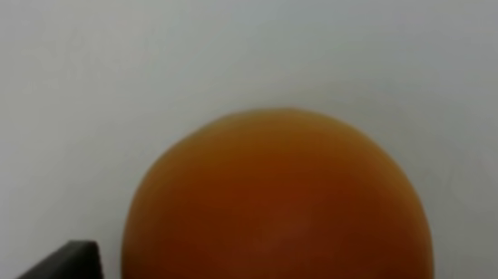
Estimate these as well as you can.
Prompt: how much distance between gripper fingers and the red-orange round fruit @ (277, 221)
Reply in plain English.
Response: The red-orange round fruit @ (277, 221) is located 1.8 cm from the end effector's fingertips.

